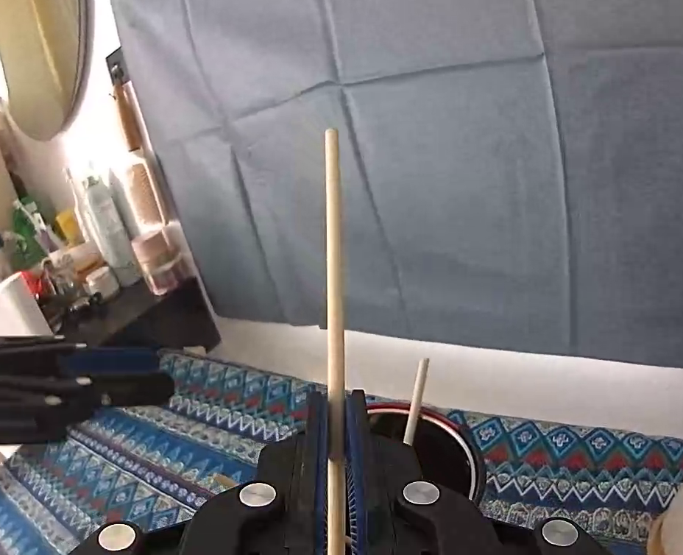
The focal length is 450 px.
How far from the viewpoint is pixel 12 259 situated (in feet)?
2.993

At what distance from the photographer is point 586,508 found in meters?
0.286

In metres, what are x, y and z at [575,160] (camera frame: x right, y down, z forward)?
(0.203, -0.103, 0.348)

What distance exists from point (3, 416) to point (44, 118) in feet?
3.142

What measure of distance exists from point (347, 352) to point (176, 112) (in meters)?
0.423

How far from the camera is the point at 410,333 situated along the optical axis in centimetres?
55.3

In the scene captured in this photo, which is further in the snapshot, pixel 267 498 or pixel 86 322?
pixel 86 322

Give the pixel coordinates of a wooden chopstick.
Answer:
(333, 276)

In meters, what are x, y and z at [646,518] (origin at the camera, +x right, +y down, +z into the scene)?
(0.238, 0.182, 0.255)

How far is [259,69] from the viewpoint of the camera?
485 mm

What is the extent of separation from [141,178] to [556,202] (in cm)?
61.3

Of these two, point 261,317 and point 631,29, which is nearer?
point 631,29

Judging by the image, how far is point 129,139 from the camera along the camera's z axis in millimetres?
663

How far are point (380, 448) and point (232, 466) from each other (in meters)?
0.390

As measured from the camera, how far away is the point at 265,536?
70 mm

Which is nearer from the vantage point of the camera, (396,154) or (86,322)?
(396,154)

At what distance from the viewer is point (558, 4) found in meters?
0.292

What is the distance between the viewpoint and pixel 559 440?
0.357 metres
